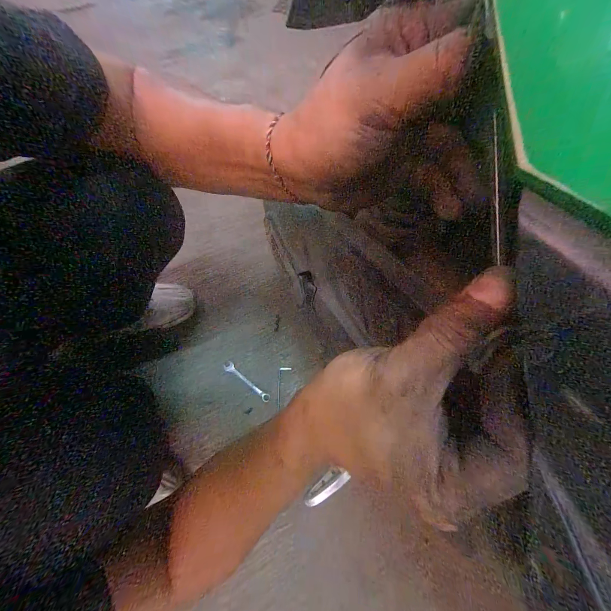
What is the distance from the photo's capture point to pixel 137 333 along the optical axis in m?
0.553

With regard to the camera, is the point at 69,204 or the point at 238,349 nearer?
the point at 69,204

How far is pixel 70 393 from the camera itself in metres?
0.465

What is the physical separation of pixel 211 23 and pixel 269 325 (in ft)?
3.798

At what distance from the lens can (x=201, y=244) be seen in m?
0.673

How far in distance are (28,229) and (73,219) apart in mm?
49

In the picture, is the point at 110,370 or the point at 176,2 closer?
the point at 110,370

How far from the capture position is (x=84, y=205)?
0.339 m

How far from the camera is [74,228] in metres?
0.350

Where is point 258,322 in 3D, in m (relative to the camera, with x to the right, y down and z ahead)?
(-0.105, 0.039, 0.612)

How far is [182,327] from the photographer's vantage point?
1.924ft

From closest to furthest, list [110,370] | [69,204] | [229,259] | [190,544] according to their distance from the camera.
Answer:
[69,204] → [190,544] → [110,370] → [229,259]

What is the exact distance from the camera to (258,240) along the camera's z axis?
2.225 ft

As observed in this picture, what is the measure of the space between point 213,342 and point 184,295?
0.392 feet

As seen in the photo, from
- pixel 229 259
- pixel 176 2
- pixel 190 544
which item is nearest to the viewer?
pixel 190 544

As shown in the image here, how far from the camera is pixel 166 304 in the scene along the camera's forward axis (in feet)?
1.865

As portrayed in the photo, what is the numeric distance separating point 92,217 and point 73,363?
29.8cm

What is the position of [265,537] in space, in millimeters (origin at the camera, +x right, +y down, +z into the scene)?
(-72, 418, 487)

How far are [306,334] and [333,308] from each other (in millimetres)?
84

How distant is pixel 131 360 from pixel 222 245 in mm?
324

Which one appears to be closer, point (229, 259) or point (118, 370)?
point (118, 370)

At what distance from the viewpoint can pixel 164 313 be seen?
567 millimetres

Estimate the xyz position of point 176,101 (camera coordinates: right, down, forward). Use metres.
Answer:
(-0.112, -0.177, 0.234)
